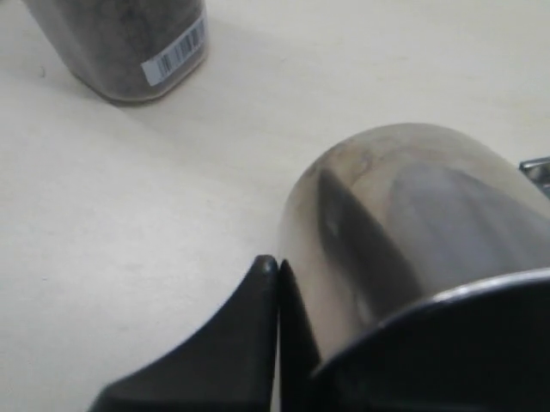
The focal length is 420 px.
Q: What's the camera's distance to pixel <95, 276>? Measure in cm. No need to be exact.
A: 16 cm
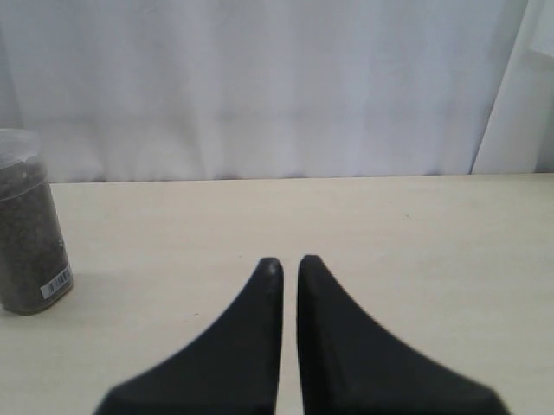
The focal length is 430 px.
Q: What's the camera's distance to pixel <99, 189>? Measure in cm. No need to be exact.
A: 70 cm
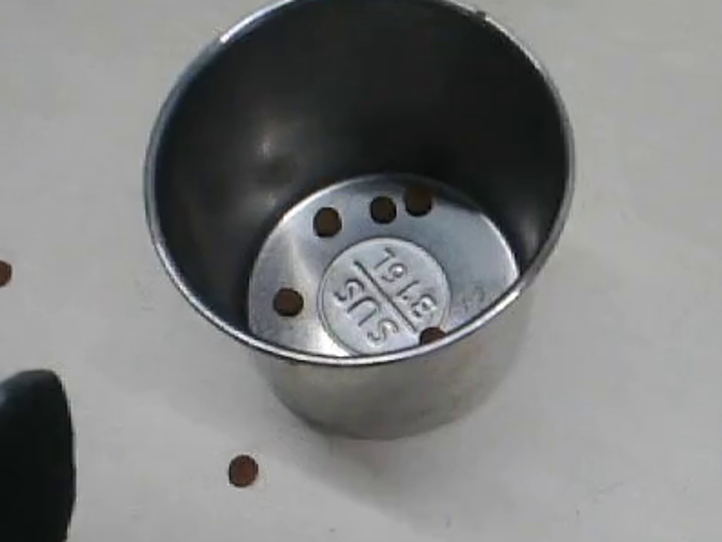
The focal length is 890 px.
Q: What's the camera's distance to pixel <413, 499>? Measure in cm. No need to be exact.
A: 22 cm
